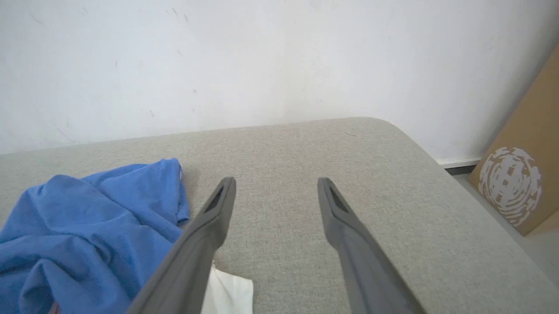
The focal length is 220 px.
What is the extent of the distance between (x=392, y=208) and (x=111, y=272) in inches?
11.64

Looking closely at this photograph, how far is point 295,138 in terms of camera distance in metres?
0.401

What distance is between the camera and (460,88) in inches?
22.45

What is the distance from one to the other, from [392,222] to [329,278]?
10.5 centimetres

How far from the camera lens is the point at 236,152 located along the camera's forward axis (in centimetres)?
36.5

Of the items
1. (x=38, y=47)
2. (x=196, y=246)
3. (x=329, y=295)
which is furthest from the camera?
(x=38, y=47)

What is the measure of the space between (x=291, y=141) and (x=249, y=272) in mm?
237

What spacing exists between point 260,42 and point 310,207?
1.225 feet

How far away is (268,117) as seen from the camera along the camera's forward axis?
0.582m

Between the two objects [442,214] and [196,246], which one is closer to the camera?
[196,246]

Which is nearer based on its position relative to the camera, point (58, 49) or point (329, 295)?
point (329, 295)

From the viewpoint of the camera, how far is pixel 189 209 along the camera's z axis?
26.6cm

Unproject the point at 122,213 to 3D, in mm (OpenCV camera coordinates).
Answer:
(-153, 56, 211)

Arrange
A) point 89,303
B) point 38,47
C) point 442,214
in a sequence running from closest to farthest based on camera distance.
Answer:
point 89,303
point 442,214
point 38,47

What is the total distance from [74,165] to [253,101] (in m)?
0.378

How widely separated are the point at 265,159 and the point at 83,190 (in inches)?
8.85

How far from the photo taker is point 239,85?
0.518m

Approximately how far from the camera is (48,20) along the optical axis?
0.396 meters

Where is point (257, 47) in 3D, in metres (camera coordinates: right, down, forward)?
(-0.043, -0.239, 0.467)

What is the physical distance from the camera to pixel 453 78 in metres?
0.549

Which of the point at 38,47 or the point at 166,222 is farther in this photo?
the point at 38,47

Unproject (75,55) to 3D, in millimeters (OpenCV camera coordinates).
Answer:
(-429, -219, 443)

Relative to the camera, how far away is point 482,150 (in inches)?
29.02
